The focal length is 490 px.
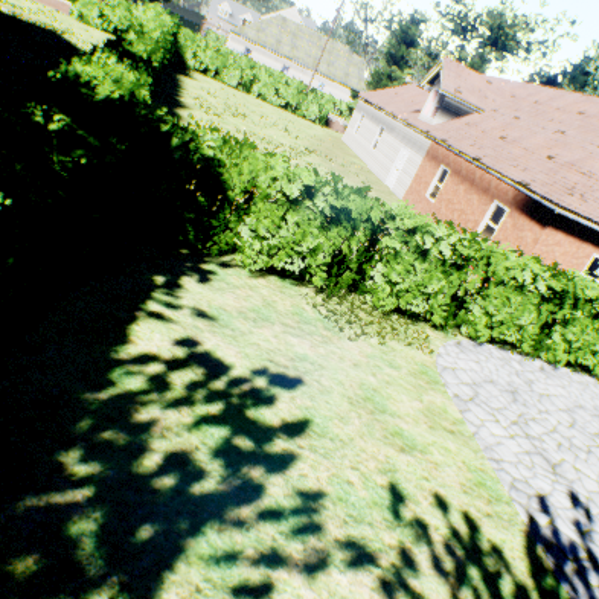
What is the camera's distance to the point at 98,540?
4.26 meters

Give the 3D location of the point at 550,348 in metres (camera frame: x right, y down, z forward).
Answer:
(6.21, 1.18, 11.77)

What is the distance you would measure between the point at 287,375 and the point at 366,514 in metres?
2.31

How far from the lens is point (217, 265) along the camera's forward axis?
9469 millimetres

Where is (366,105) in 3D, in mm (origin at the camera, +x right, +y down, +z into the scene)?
(4793, -13783, 33488)

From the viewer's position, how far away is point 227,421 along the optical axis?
601 centimetres

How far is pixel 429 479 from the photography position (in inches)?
257

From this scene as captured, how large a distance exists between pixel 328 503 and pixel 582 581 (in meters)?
3.40

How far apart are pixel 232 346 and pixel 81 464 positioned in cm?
290

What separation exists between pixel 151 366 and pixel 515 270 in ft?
25.9

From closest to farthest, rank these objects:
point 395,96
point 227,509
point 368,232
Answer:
1. point 227,509
2. point 368,232
3. point 395,96

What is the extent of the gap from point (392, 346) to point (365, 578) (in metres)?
5.05

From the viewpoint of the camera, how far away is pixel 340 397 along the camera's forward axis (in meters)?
7.35

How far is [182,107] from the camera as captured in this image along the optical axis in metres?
21.9

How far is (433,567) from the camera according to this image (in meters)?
5.33

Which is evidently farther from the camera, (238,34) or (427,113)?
(238,34)

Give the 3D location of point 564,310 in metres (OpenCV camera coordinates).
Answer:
(6.28, 0.23, 11.20)

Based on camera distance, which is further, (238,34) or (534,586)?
(238,34)

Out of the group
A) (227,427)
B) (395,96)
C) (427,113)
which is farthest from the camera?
(395,96)

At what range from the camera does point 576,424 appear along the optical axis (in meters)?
9.75

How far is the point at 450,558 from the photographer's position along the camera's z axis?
553 cm

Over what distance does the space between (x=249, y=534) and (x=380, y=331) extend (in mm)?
5550

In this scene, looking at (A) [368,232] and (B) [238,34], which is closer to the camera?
(A) [368,232]
